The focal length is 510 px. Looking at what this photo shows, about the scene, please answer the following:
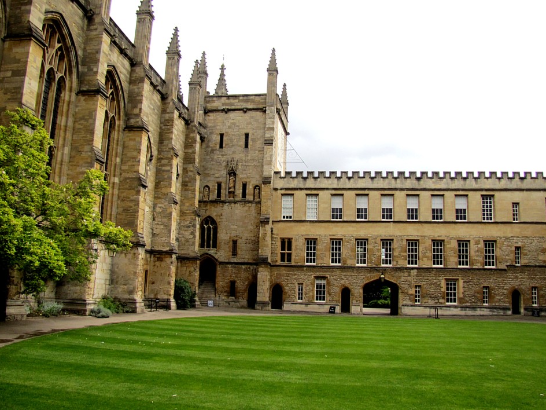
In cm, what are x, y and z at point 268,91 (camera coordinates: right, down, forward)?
(-42, -951, 4259)

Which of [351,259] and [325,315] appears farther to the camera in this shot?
[351,259]

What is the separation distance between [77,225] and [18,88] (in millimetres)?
5638

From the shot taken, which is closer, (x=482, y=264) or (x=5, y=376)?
(x=5, y=376)

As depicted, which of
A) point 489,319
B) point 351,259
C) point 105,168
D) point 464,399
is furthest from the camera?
point 351,259

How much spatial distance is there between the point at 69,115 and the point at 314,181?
22066 mm

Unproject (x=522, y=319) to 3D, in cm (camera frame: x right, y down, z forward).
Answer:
(1624, 744, 3341)

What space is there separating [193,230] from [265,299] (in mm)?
7576

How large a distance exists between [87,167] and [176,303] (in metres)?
13.6

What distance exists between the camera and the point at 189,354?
12.7 metres

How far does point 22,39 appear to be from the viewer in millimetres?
18703

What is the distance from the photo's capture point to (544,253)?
127 ft

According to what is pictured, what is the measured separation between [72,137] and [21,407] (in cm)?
1845

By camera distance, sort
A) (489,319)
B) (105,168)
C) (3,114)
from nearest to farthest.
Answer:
(3,114) → (105,168) → (489,319)

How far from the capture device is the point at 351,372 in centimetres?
1096

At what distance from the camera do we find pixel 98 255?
63.3 feet

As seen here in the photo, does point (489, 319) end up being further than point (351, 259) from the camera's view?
No

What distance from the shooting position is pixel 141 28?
3026 cm

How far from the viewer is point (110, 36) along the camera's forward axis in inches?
1005

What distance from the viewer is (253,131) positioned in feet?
141

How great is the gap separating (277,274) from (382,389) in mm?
30709

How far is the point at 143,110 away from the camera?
30045 mm

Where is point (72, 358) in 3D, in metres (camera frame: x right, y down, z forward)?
(-4.49, 3.43, 11.30)
